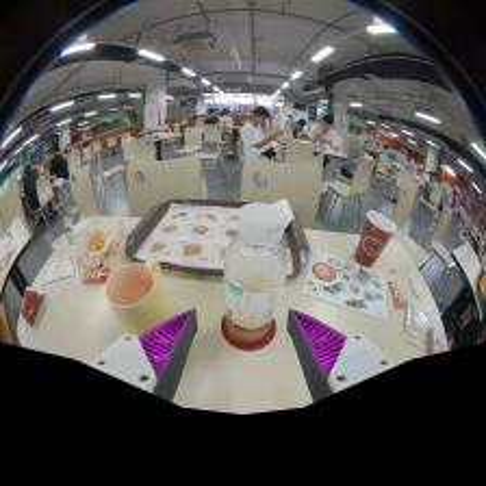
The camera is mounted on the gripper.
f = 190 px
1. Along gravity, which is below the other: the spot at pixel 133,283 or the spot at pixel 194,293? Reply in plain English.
The spot at pixel 194,293 is lower.
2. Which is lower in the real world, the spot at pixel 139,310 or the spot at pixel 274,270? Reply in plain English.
The spot at pixel 139,310 is lower.
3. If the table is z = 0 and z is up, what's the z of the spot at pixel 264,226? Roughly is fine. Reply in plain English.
It's 21 centimetres up.
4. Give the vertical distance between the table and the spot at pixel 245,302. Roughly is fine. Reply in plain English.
Its height is 12 centimetres.
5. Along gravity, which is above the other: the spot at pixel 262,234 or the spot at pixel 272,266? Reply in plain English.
The spot at pixel 262,234 is higher.
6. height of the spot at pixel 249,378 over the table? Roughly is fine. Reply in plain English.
It's 0 centimetres up.
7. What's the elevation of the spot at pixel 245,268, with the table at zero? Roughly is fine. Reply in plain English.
Its height is 17 centimetres.
